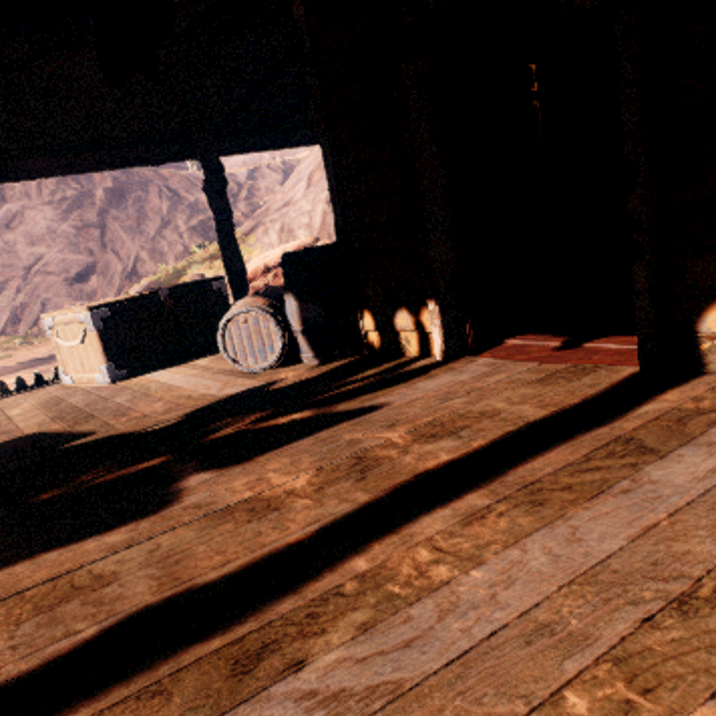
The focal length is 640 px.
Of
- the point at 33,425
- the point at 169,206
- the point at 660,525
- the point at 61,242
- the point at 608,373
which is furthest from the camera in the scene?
the point at 169,206

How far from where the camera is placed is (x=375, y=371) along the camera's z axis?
16.5 ft

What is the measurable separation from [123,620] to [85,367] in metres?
5.71

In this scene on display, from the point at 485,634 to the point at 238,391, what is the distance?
3.90 meters

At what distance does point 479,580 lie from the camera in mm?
1868

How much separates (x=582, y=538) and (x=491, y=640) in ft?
1.87

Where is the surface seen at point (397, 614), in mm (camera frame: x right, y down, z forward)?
(110, 734, 1764)

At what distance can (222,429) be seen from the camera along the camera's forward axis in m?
4.14

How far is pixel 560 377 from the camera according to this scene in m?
3.82

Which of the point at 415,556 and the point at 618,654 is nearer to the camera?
the point at 618,654

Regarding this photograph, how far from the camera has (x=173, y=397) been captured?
18.2 ft

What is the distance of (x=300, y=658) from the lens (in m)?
1.64

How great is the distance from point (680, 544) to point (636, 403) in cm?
133

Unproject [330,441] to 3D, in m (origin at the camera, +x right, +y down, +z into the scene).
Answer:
(-0.15, 0.47, 3.48)

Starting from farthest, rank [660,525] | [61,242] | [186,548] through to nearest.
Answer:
[61,242] > [186,548] > [660,525]

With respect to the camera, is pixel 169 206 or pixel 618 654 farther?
pixel 169 206

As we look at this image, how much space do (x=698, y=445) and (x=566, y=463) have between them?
50 cm

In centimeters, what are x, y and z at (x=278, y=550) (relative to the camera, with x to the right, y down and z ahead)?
(-29, 71, 228)

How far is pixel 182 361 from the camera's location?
7661 millimetres

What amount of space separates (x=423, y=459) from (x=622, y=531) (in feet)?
3.46

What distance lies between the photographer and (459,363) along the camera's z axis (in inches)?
184

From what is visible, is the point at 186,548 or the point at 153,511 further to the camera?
the point at 153,511

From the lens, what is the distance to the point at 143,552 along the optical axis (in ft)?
8.12
